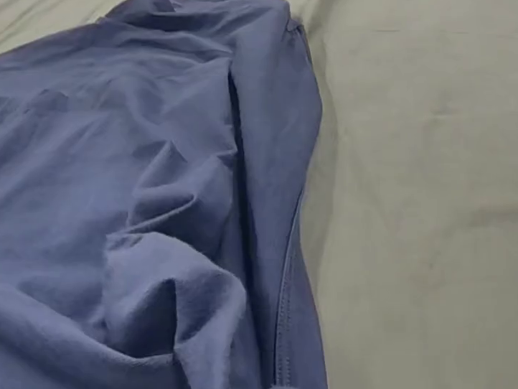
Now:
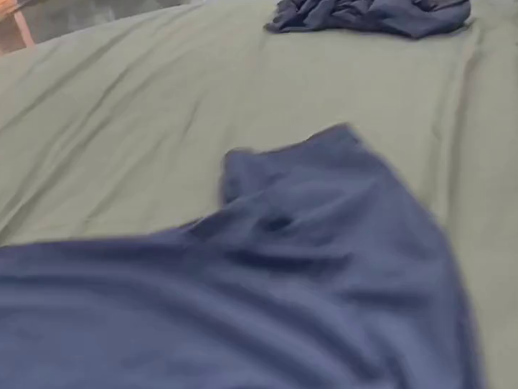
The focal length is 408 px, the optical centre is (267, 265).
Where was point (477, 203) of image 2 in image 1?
[338, 38]
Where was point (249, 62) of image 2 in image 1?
out of view
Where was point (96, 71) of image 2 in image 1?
[19, 3]
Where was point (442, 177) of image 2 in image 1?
[307, 24]
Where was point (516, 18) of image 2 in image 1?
out of view
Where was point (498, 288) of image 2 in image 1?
[348, 87]
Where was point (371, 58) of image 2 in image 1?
out of view
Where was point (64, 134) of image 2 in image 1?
out of view
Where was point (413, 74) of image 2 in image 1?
out of view
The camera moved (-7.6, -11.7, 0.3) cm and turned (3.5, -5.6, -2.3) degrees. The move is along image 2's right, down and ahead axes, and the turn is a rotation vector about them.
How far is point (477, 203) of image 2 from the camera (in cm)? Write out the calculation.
Same point in image 1: (338, 38)
Lens distortion: too large to triangulate
Estimated depth: about 30.6 cm
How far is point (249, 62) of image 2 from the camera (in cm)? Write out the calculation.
Same point in image 1: out of view, so can't triangulate
Estimated depth: about 53.0 cm
